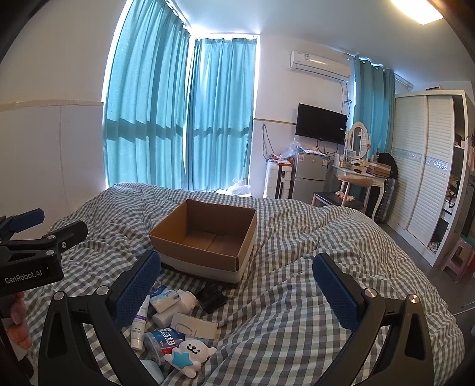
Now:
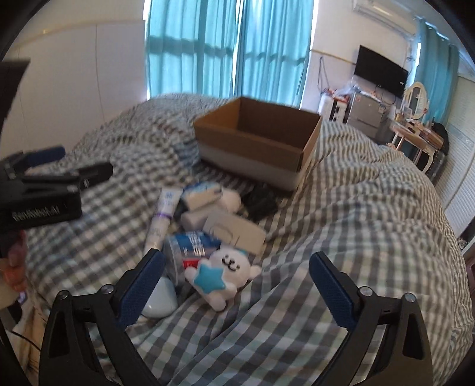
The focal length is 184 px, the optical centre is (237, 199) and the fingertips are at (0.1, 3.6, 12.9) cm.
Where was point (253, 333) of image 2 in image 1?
out of view
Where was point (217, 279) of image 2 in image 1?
[187, 359]
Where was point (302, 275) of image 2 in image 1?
[239, 351]
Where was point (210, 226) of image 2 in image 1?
[175, 324]
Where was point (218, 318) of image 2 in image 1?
[193, 382]
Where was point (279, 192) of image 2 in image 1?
[227, 284]
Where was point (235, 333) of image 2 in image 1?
out of view
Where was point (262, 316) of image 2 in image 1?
[219, 377]
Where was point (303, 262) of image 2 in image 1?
[241, 342]
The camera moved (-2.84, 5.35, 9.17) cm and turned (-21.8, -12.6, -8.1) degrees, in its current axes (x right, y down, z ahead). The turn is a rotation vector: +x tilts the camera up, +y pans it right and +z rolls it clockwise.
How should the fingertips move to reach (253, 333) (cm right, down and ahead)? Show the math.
Same point in image 1: out of view, so can't triangulate
Depth by eye: about 11.2 cm
Right of the camera: about 1.2 cm
Down from the camera: about 10.2 cm
From the fingertips = (right, down, depth) - fingertips = (1.2, 10.2, 11.2) - (0.1, 3.6, 12.9) = (1.1, 6.6, -1.7) cm
Between the fingers? no
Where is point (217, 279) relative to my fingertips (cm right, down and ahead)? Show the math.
Same point in image 1: (187, 359)
Lens distortion: too large to triangulate
Depth by eye: about 15.2 cm
Right of the camera: about -1.8 cm
Down from the camera: about 7.2 cm
From the fingertips = (right, down, depth) - fingertips = (-1.8, 7.2, 15.2) - (0.1, 3.6, 12.9) = (-1.9, 3.6, 2.3) cm
Between the fingers? no
